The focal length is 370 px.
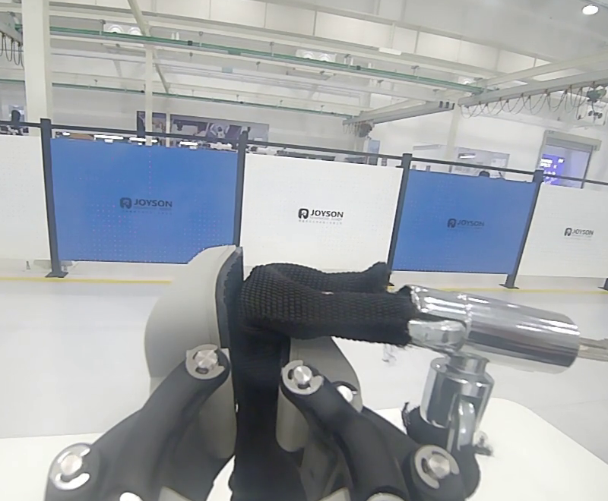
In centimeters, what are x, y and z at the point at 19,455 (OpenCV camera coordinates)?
(-35.7, 25.7, 38.6)

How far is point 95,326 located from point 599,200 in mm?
4624

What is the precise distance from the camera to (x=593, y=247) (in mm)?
3959

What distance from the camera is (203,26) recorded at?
5211 mm

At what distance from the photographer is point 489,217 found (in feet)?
11.519

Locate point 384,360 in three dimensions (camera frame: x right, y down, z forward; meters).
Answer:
(0.464, 0.636, 2.122)

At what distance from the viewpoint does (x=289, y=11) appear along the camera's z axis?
5.249 m

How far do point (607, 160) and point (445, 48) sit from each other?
3286mm

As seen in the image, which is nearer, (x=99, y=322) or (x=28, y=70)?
(x=99, y=322)

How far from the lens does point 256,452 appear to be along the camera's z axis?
10.7cm

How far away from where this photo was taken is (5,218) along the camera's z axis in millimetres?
2483

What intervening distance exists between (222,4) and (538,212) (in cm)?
469.3

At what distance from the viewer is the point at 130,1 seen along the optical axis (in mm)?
4493

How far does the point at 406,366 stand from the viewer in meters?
2.106

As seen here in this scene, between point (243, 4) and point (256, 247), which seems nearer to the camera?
point (256, 247)

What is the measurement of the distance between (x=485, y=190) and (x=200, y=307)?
147.96 inches
